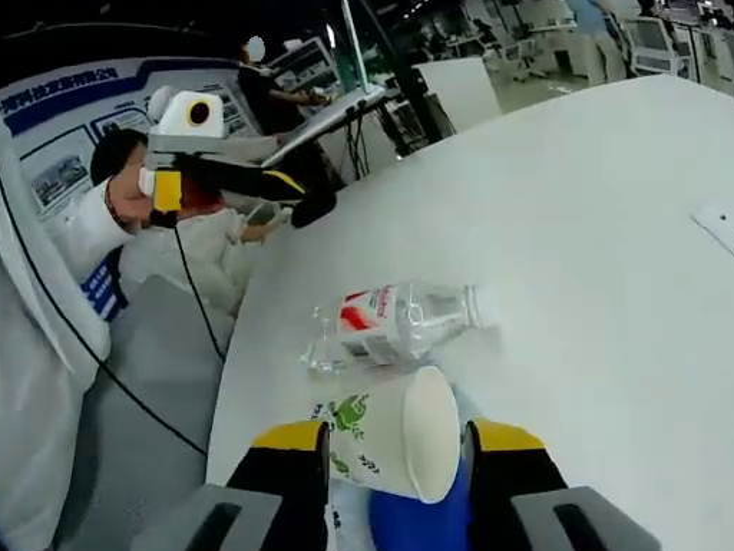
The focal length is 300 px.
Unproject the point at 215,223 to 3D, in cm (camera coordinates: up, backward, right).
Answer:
(16.0, -82.7, -45.9)

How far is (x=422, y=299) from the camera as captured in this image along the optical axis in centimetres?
21.0

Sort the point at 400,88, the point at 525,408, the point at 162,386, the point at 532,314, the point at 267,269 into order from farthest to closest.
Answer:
the point at 400,88 > the point at 267,269 > the point at 162,386 > the point at 532,314 > the point at 525,408

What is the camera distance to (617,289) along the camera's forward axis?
17.4 centimetres

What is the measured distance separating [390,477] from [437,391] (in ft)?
0.17

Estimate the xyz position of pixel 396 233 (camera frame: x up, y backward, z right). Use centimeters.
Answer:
(5.4, -38.2, 3.7)

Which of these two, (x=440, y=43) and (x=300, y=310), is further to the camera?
(x=440, y=43)

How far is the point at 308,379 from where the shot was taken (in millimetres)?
276

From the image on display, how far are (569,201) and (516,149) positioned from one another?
0.564 ft

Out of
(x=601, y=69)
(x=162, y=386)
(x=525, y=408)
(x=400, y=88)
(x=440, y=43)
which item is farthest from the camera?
(x=440, y=43)

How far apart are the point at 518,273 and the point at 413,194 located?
0.24 m

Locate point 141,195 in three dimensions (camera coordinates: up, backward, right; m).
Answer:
(0.085, -0.247, -0.241)

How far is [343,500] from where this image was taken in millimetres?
162

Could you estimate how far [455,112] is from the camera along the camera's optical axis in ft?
5.55

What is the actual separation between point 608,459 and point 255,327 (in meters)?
0.41

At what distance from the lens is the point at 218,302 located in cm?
69.8

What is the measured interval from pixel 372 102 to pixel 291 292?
1.161ft

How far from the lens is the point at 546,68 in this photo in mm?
3069

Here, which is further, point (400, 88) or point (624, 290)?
point (400, 88)

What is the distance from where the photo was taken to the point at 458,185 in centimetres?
39.7

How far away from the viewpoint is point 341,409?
0.15 m

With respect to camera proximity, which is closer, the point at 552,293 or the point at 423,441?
the point at 423,441

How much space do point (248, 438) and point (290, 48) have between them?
16.680 ft
